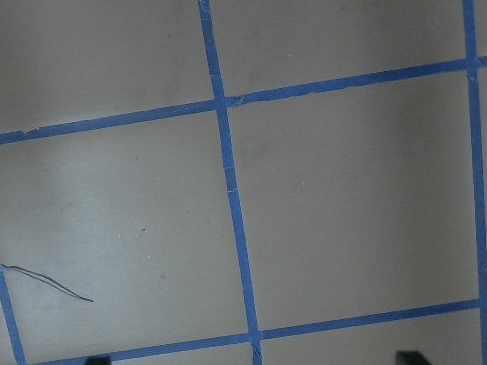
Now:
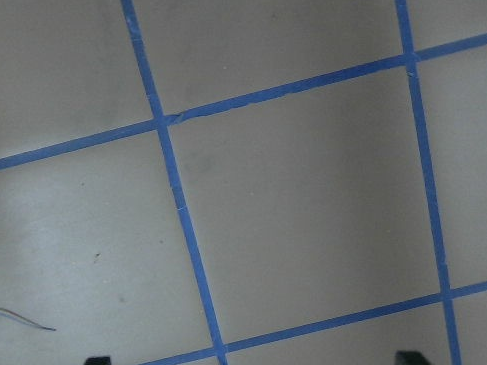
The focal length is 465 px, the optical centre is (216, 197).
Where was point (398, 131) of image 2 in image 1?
[453, 134]
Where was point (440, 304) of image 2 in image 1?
[477, 310]
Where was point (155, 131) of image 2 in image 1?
[214, 111]
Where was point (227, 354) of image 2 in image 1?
[261, 341]
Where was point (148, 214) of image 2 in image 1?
[198, 193]
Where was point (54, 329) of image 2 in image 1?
[91, 300]
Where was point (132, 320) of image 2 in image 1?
[170, 298]
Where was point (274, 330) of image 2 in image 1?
[310, 321]
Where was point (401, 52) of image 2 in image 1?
[464, 56]
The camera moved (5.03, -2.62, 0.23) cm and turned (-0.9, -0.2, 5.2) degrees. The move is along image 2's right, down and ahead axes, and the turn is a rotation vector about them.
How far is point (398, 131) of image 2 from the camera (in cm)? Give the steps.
In image 1: (453, 134)
Lens distortion: small
Corrected for the turn = (453, 134) rotated by (0.9, 0.2, -5.2) degrees = (449, 105)
Shift in x = 449 - 398 = 51 px
Pixels from centre = 449 - 216 = 233 px
Depth = (focal length × move right - pixels from centre × move ahead) / shift = (465 × 5.03 - 233 × 0.23) / 51 = (2338.95 - 53.59) / 51 = 2285.36 / 51 = 44.8 cm
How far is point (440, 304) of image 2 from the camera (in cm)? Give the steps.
In image 1: (477, 310)
Lens distortion: small
Corrected for the turn = (477, 310) rotated by (0.9, 0.2, -5.2) degrees = (487, 278)
Shift in x = 487 - 440 = 47 px
Pixels from centre = 487 - 216 = 271 px
Depth = (focal length × move right - pixels from centre × move ahead) / shift = (465 × 5.03 - 271 × 0.23) / 47 = (2338.95 - 62.33) / 47 = 2276.62 / 47 = 48.4 cm
